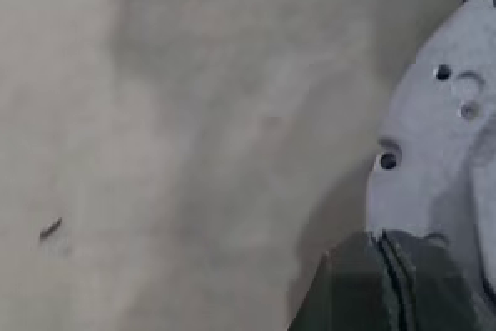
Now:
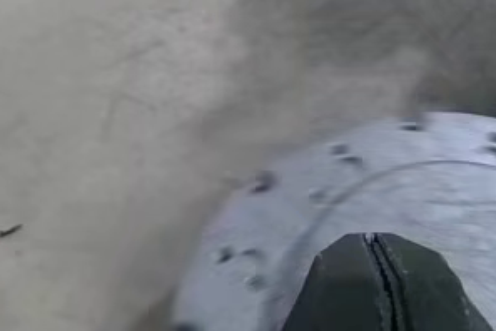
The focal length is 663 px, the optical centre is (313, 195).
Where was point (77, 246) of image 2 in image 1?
[128, 231]
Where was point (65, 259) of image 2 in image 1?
[121, 249]
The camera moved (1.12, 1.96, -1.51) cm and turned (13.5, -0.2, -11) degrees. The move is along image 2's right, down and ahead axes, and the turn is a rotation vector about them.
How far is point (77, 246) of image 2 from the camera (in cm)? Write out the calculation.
Same point in image 1: (128, 231)
Lens distortion: small
With the camera's turn undone = (128, 231) rotated by (-13.5, 0.2, 11) degrees = (105, 354)
Shift in y = 354 − 246 = 108 px
Pixels from centre = 354 − 195 = 159 px
Depth = (focal length × move down − pixels from centre × move ahead) / shift = (663 × 1.96 − 159 × (-1.51)) / 108 = (1299.48 − (-240.09)) / 108 = 1539.57 / 108 = 14.3 cm
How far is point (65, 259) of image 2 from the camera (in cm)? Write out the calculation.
Same point in image 1: (121, 249)
Lens distortion: small
With the camera's turn undone = (121, 249) rotated by (-13.5, 0.2, 11) degrees = (93, 371)
Shift in y = 371 − 259 = 112 px
Pixels from centre = 371 − 195 = 176 px
Depth = (focal length × move down − pixels from centre × move ahead) / shift = (663 × 1.96 − 176 × (-1.51)) / 112 = (1299.48 − (-265.76)) / 112 = 1565.24 / 112 = 14.0 cm
